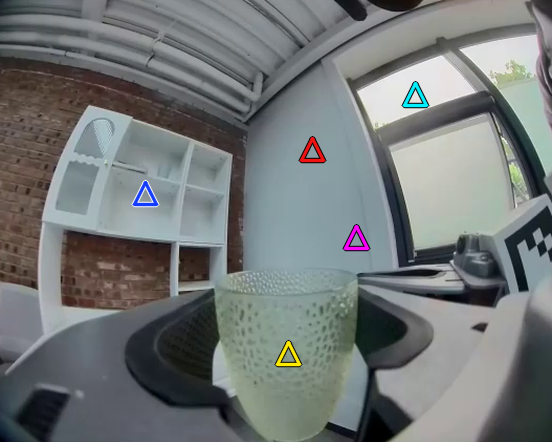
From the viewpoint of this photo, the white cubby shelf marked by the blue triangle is 86.6 centimetres away.
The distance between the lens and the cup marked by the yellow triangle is 5.5 centimetres.
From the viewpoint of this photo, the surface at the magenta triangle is 71.2 centimetres away.
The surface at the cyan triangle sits 71.0 centimetres from the camera.
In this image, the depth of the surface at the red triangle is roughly 97.5 centimetres.
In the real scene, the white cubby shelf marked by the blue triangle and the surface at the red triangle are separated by 112.9 centimetres, point to point.
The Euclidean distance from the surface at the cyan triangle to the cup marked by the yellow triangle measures 154.7 centimetres.
